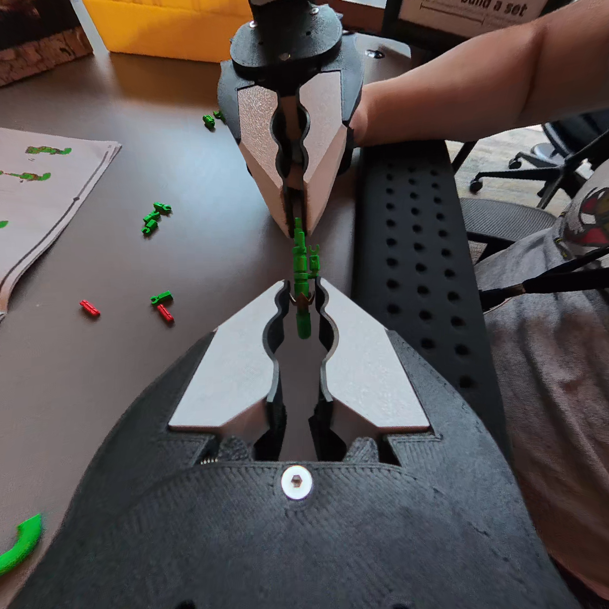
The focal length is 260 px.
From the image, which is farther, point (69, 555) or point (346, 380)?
point (346, 380)

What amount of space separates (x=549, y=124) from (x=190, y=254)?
5.319 ft

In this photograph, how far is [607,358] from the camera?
0.17 m

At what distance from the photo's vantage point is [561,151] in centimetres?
105.5

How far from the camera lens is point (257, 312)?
0.345 ft

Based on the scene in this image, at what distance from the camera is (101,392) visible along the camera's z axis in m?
0.16

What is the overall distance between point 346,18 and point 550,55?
0.45m

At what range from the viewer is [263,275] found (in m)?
0.21

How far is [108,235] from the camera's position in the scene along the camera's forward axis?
0.21 metres

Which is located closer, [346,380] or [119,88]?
[346,380]

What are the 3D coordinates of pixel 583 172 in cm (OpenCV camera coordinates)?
(148.8, -70.4, 136.4)

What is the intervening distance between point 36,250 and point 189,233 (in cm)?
11.0

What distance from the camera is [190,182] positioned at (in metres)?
0.25

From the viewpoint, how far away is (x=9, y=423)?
147 millimetres

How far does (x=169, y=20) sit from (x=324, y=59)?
32.1 cm

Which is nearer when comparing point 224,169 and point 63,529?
point 63,529

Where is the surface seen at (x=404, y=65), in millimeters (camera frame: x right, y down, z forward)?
(168, -399, 426)

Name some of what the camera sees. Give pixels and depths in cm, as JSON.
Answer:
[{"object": "instruction booklet", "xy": [42, 197], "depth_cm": 22.4}, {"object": "thin green lego stem", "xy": [300, 260], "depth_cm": 13.8}, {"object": "black perforated plate", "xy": [422, 263], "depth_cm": 20.5}]
